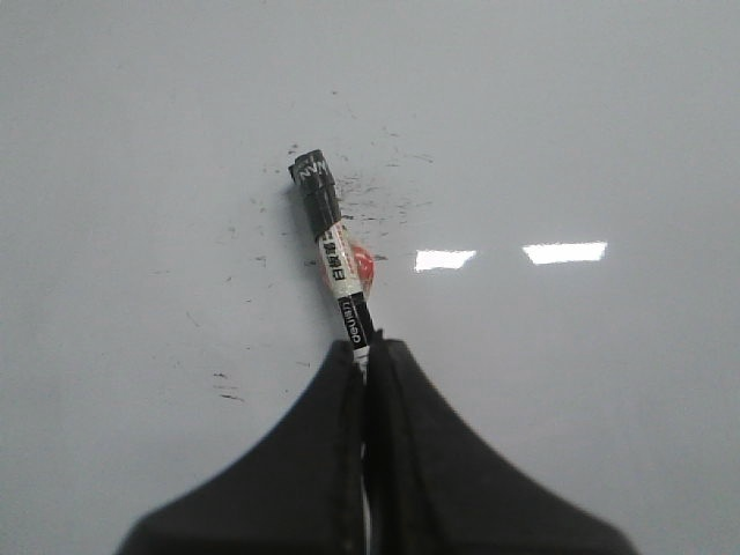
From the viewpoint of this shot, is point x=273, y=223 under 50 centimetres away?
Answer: Yes.
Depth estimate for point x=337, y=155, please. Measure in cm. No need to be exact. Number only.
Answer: 33
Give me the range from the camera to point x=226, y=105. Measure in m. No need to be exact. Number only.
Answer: 0.34
